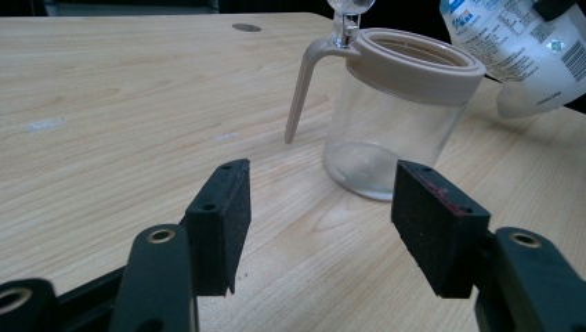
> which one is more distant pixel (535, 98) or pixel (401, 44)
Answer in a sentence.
Pixel (535, 98) is farther.
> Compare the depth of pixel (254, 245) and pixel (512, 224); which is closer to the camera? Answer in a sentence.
That would be pixel (254, 245).
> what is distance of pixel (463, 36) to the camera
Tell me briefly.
11.8 in, roughly.
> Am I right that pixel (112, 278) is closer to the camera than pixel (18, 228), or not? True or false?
true
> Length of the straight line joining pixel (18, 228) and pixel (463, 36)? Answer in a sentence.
I get 14.9 in.
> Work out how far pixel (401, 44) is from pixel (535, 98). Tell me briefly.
7.7 in
